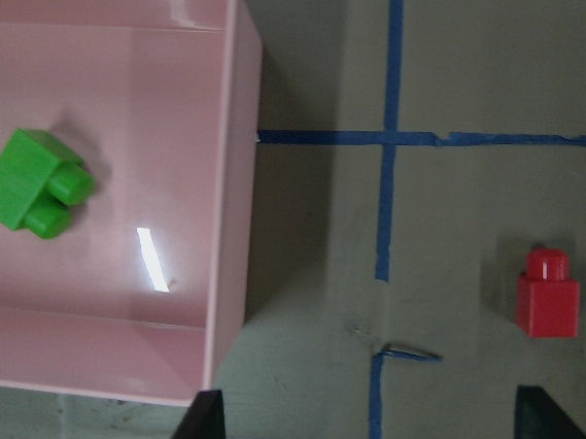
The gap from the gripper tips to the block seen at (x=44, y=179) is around 0.28 metres.
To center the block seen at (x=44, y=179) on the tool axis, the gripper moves 0.21 metres to the left and 0.07 metres up.
